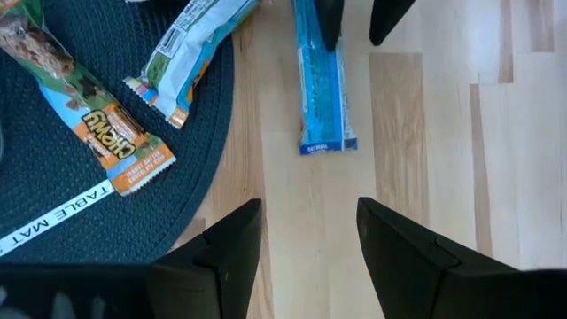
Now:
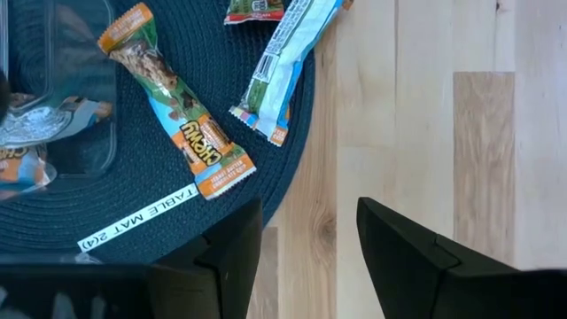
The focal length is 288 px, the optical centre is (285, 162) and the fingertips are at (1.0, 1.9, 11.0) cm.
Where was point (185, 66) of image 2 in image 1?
[86, 50]
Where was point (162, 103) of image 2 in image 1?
[56, 91]
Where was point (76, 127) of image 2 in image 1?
out of view
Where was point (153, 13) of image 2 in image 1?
out of view
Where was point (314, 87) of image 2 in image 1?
[232, 71]
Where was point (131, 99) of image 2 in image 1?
[19, 89]
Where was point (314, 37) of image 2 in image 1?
[228, 20]
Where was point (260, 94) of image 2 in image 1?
[161, 68]
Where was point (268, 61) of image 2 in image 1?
[175, 35]
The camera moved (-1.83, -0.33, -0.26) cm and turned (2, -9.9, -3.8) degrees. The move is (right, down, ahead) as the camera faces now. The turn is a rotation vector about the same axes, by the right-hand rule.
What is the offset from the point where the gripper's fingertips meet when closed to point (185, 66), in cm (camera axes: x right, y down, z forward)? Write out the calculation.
In image 1: (86, 50)
Lens distortion: small, but the parallax is too slight for a reliable depth
Estimated depth ≈ 21.1 cm
Right of the camera = (x - centre x) × depth / focal length = (185 - 285) × 21.1 / 288 = -7.3 cm
Down from the camera = (y - centre y) × depth / focal length = (66 - 162) × 21.1 / 288 = -7.0 cm
Offset = (right, down, depth) - fingertips = (-7.3, -7.0, 21.1) - (1.0, 1.9, 11.0) = (-8.3, -8.9, 10.1) cm
Between the fingers? no
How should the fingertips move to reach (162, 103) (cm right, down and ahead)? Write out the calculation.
In image 1: (56, 91)
Lens distortion: small, but the parallax is too slight for a reliable depth
Estimated depth ≈ 18.6 cm
Right of the camera = (x - centre x) × depth / focal length = (162 - 285) × 18.6 / 288 = -7.9 cm
Down from the camera = (y - centre y) × depth / focal length = (103 - 162) × 18.6 / 288 = -3.8 cm
Offset = (right, down, depth) - fingertips = (-7.9, -3.8, 18.6) - (1.0, 1.9, 11.0) = (-8.9, -5.7, 7.6) cm
Between the fingers? no
